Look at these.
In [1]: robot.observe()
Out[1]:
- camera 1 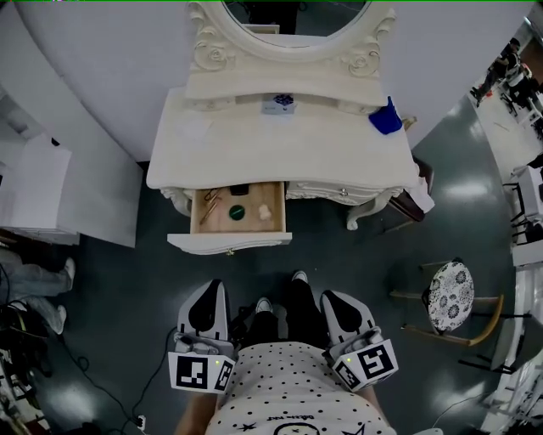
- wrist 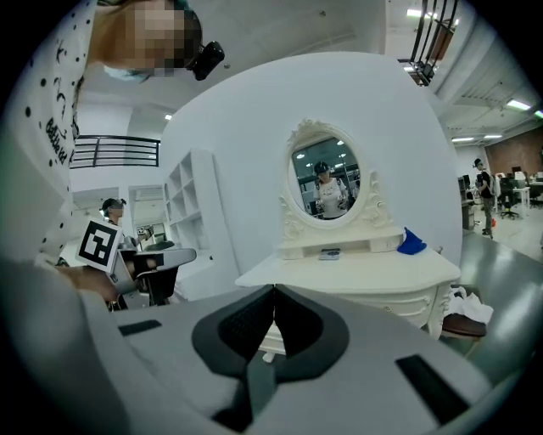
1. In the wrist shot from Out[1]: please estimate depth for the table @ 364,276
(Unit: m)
Depth: 0.416 m.
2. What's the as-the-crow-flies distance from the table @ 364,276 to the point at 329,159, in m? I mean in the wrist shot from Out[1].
The distance is about 0.666 m.
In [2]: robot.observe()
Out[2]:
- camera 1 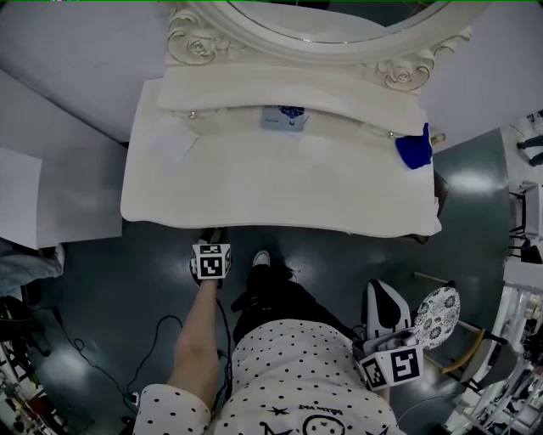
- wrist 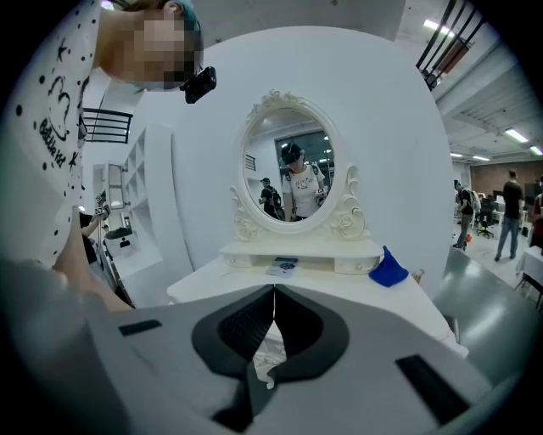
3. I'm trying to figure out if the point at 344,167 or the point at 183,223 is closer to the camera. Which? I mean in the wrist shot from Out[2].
The point at 344,167.
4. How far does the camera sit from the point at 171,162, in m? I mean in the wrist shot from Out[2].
The camera is 0.901 m from the point at 171,162.
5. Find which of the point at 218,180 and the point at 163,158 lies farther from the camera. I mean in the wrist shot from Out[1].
The point at 163,158, it's more distant.
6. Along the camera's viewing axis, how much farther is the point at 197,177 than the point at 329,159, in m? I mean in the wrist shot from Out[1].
Something like 0.354 m.
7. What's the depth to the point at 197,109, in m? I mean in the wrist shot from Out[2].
About 0.723 m from the camera.
